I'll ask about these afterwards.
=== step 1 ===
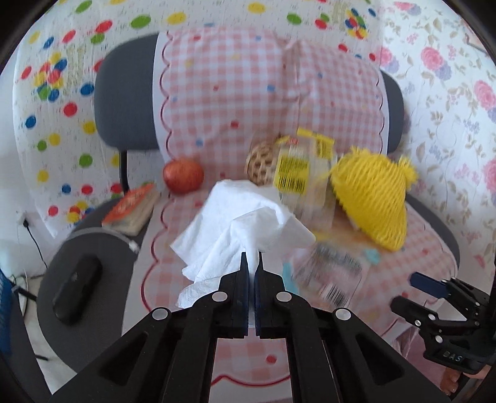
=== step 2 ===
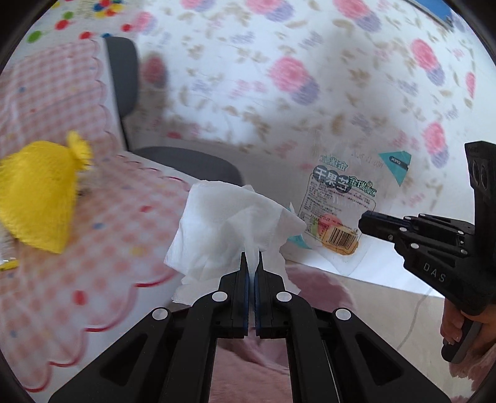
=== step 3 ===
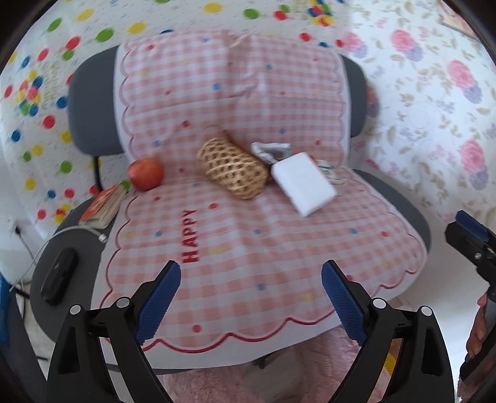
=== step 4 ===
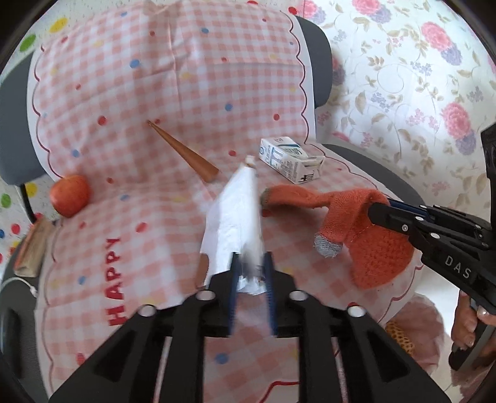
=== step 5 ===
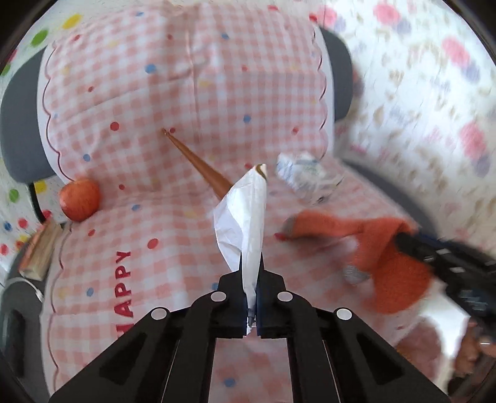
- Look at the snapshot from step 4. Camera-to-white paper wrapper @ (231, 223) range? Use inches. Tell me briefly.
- Looks like 5.4 in.
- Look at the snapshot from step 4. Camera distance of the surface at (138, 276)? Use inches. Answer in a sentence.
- It's roughly 5.9 in from the lens.
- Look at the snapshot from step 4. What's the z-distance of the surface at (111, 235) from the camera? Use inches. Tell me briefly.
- Roughly 7.4 in.
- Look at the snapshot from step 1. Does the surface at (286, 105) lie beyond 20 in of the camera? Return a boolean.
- false
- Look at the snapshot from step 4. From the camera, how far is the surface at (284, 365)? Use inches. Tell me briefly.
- Somewhere near 4.5 in.
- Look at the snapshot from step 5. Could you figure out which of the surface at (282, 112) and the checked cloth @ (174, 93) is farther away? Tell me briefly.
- The surface at (282, 112), I'd say.
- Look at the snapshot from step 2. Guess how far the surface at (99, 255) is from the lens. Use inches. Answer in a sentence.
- I'd estimate 6.1 in.
